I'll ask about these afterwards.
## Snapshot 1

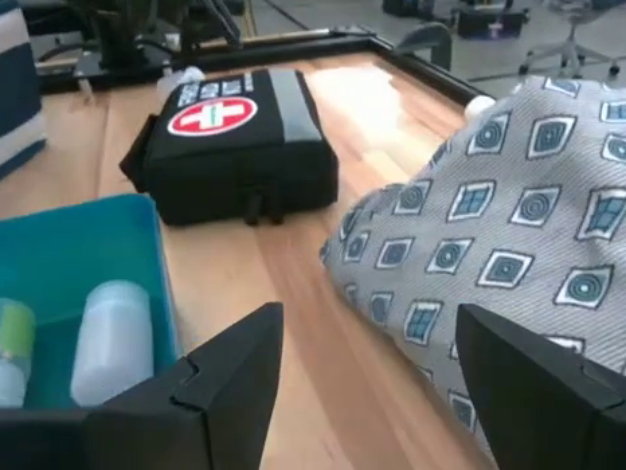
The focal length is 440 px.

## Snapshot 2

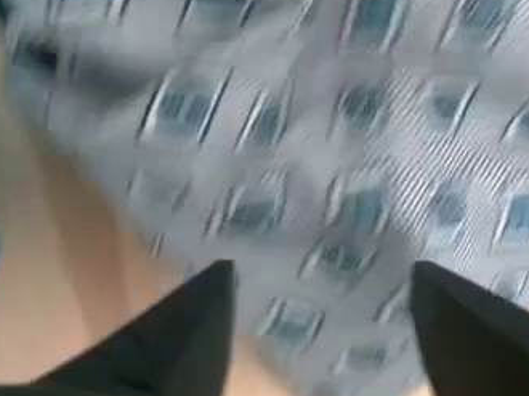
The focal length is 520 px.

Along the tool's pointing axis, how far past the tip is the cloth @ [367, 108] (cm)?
About 5.1 centimeters.

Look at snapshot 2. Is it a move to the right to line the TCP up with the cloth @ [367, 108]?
yes

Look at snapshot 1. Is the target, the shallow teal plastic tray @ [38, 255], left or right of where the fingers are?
Looks like left.

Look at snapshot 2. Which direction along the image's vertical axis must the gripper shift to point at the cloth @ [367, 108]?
Move the hand up.

